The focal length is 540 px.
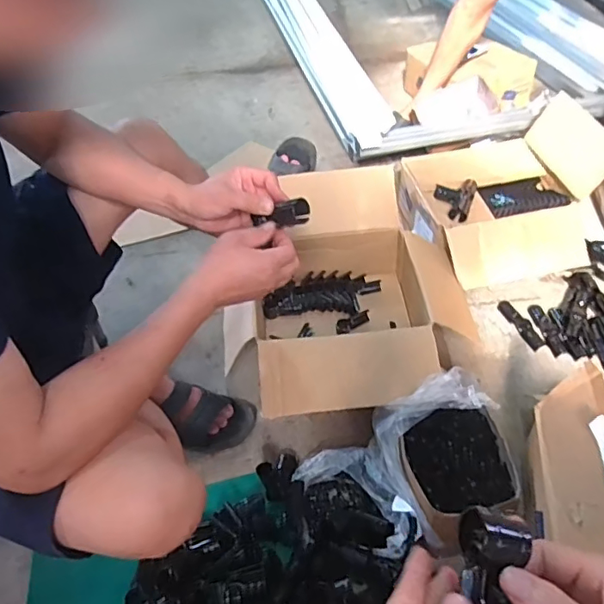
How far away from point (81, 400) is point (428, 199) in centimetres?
89.7

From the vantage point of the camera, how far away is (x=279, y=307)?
1.132m

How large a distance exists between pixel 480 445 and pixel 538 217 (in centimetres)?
55.8

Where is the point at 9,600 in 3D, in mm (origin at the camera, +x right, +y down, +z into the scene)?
(-430, 441, 789)

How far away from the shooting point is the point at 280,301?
1137 millimetres

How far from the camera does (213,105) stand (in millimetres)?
1858

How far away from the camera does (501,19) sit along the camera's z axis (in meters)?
1.813

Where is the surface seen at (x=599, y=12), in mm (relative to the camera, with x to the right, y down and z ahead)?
(1146, -1117, 2064)

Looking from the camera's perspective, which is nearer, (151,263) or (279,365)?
(279,365)

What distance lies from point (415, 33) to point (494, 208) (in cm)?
137.6

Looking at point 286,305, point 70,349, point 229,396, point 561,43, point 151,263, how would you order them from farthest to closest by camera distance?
point 561,43 > point 151,263 > point 286,305 > point 229,396 > point 70,349

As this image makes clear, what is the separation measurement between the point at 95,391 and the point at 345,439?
53.6cm

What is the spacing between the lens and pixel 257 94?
74.59 inches

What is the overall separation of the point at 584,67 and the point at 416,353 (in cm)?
118.5

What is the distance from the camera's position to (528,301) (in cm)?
114.2

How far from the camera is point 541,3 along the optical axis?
67.34 inches

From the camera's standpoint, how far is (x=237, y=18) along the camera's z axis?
2411 mm

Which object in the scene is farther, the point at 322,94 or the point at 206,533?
the point at 322,94

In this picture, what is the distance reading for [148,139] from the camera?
86.6 cm

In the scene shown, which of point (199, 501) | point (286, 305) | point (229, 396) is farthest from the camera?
point (286, 305)

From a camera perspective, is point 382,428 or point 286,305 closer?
point 382,428

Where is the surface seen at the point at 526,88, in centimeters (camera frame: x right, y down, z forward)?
(68.1, -65.0, 162.6)

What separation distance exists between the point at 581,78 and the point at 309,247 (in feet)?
3.439
